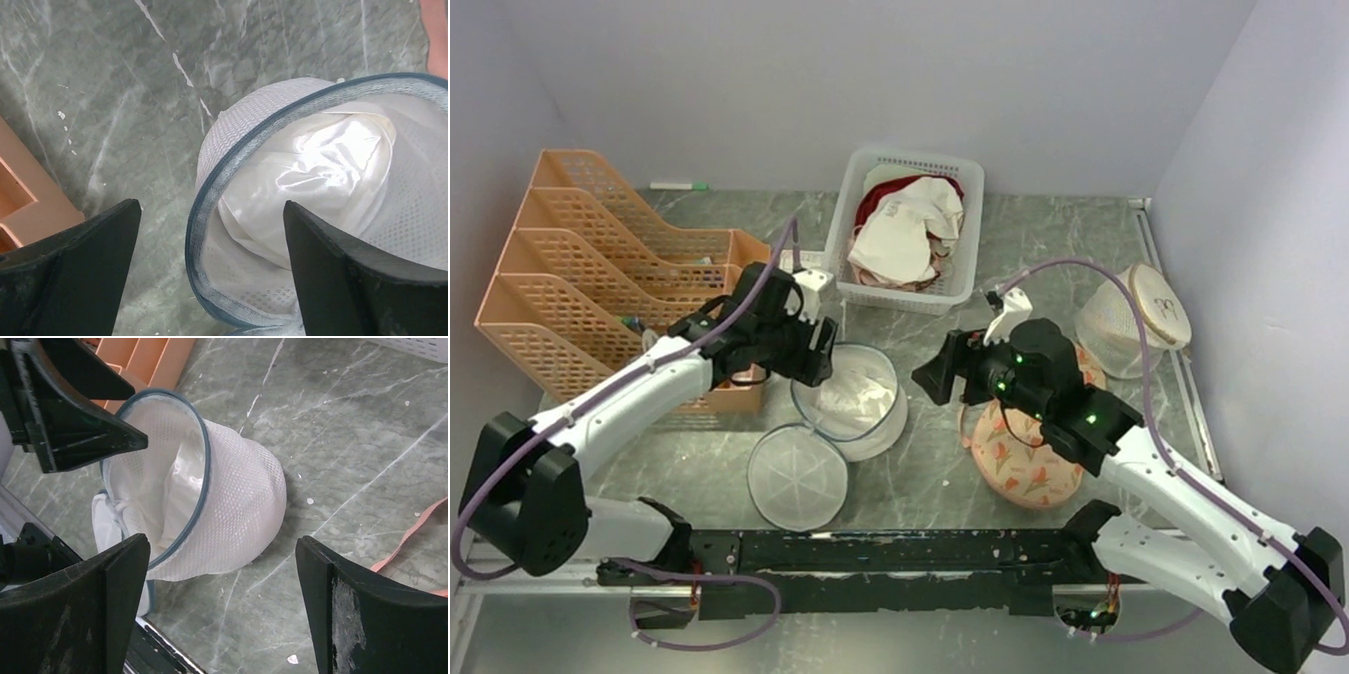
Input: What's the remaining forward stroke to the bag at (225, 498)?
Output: 2.9 in.
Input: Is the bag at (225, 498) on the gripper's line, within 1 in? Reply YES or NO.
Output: NO.
